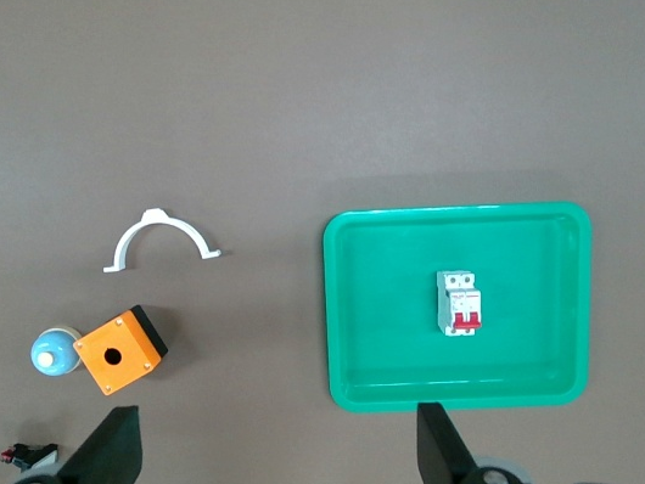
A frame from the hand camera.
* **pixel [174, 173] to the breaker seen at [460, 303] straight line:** 39.0cm
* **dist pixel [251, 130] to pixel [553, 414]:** 55.1cm
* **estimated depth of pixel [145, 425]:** 64.1cm
